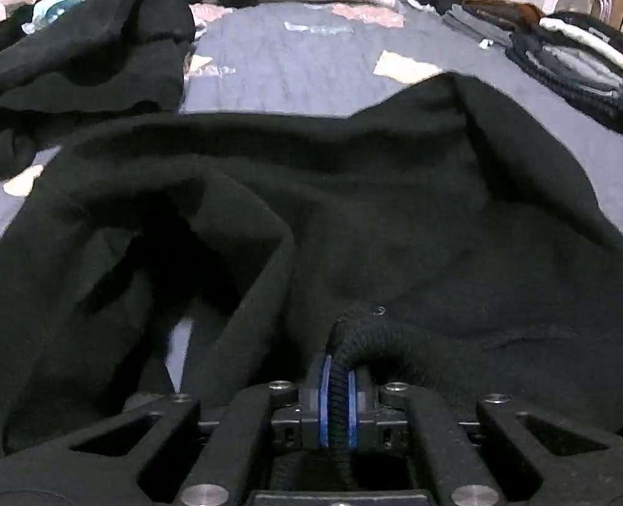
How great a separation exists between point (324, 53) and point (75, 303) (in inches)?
31.31

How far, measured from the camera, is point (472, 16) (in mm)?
1217

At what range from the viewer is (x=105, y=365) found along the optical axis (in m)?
0.237

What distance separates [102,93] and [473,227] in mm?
499

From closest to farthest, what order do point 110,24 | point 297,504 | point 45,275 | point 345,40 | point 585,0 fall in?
point 297,504 < point 45,275 < point 110,24 < point 345,40 < point 585,0

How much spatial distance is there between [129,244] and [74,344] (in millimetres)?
74

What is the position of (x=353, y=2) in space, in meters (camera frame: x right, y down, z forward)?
(0.128, -0.840, 1.370)

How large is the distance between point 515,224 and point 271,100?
0.421 metres

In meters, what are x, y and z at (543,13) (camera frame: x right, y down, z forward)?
(0.629, -0.665, 1.026)

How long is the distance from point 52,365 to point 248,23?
104.8 centimetres

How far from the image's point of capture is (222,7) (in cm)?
119.6

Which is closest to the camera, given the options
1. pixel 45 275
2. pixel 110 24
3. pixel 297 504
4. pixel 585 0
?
pixel 297 504

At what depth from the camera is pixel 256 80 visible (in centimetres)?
72.9

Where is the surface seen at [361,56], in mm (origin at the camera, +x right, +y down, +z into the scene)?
(101, -416, 906)

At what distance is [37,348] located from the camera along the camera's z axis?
0.707ft

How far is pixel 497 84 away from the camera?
0.891m

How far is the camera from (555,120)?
2.512 feet

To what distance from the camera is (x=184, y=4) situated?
0.803 m

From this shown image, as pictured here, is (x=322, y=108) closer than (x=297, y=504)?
No

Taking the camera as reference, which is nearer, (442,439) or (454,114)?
(442,439)

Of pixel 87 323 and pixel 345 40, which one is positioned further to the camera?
pixel 345 40

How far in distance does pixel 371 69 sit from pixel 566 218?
583 mm

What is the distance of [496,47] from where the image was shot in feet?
3.805
